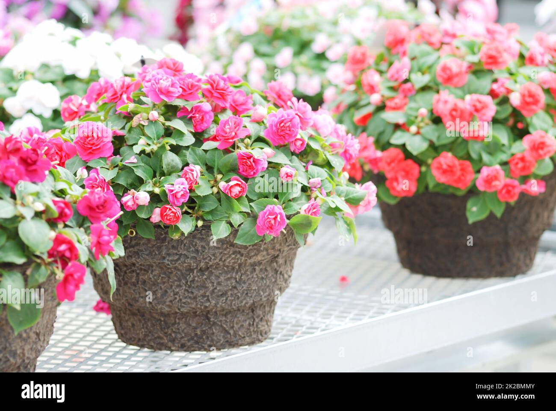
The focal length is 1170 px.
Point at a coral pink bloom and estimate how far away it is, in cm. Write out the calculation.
Position in the image: (229, 131)
Edge pixels: (212, 140), (242, 122)
Size in the image = sqrt((242 - 212)^2 + (140 - 122)^2) = 35 px
Real size: about 4.3 cm
Distance from the camera = focal length * real size / size in the image = 1170 * 4.3 / 35 = 143.7 cm
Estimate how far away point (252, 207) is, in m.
1.439
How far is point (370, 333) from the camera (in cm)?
153.7
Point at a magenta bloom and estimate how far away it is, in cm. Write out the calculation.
Position in the image: (98, 205)
Edge pixels: (77, 207), (119, 204)
Size in the image = sqrt((119 - 77)^2 + (207 - 204)^2) = 42 px
Real size: about 4.6 cm
Distance from the camera = focal length * real size / size in the image = 1170 * 4.6 / 42 = 128.1 cm
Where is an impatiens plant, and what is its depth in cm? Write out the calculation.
Position in the image: (217, 157)
Edge pixels: (63, 130), (372, 190)
Size in the image = sqrt((372 - 63)^2 + (190 - 130)^2) = 315 px
Real size: about 39.0 cm
Distance from the camera = focal length * real size / size in the image = 1170 * 39.0 / 315 = 144.9 cm
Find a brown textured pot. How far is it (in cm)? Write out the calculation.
Position in the image: (198, 290)
Edge pixels: (103, 299), (289, 276)
Size in the image = sqrt((289 - 103)^2 + (299 - 276)^2) = 187 px
Real size: about 23.9 cm
Distance from the camera = focal length * real size / size in the image = 1170 * 23.9 / 187 = 149.5 cm
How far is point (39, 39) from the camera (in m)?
1.817
